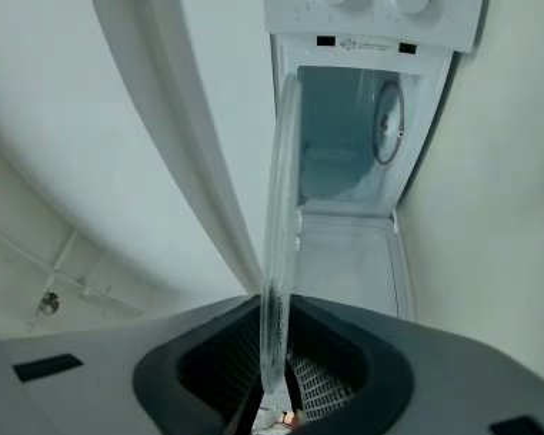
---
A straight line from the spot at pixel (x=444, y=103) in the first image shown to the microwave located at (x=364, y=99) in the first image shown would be 10.8 inches long.
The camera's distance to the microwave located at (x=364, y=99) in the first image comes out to 18.8 inches.
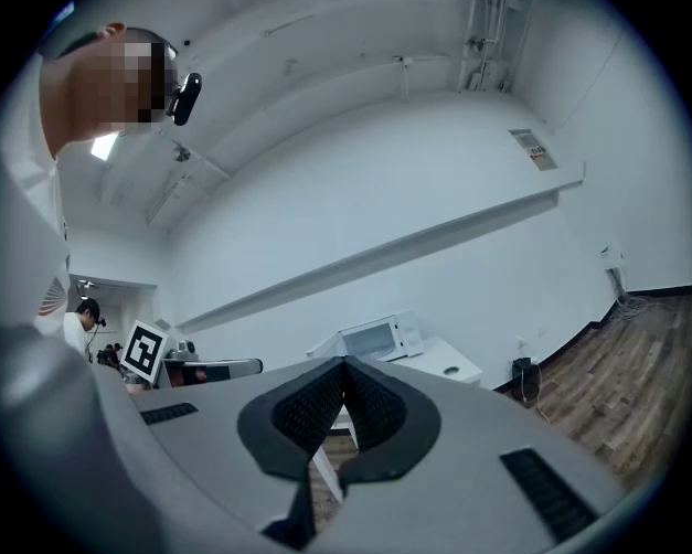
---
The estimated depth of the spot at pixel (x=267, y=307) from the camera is 60.4 inches.
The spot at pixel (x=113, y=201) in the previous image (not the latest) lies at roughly 42.6 inches from the camera.
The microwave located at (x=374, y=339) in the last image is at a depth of 45.8 inches.
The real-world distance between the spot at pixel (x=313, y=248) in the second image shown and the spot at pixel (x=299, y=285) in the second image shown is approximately 15.1 inches.
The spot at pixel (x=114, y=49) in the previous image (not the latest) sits 15.8 inches from the camera.
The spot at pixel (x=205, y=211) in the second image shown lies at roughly 70.7 inches from the camera.
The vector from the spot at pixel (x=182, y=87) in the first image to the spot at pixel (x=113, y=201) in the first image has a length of 32.5 inches.
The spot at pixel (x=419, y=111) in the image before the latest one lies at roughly 10.0 inches from the camera.
